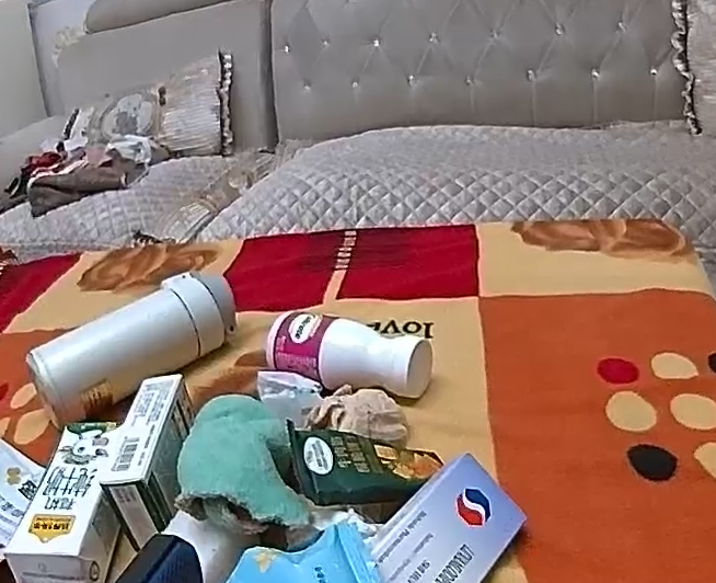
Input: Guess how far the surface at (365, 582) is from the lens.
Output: 24.2 centimeters
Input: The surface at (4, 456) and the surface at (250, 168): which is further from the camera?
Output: the surface at (250, 168)
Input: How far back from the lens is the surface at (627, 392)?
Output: 39.9 centimeters
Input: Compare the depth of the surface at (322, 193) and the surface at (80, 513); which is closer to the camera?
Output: the surface at (80, 513)
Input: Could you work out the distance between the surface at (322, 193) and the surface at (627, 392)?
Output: 100.8 centimeters
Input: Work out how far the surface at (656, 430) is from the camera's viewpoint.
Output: 36.2 centimeters
